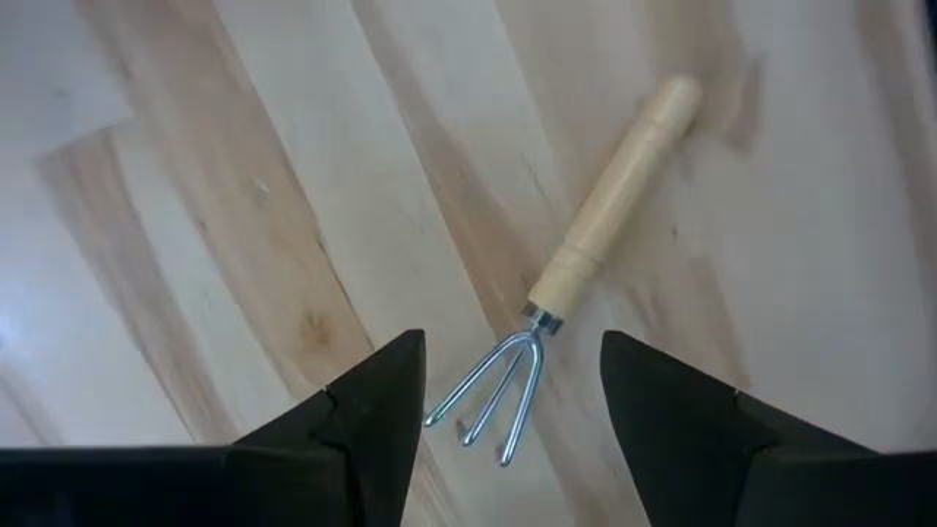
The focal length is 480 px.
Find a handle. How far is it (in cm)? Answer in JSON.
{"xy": [665, 117], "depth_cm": 17.6}
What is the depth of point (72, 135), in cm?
17.2
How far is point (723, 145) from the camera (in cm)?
18.4
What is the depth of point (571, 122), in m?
0.180
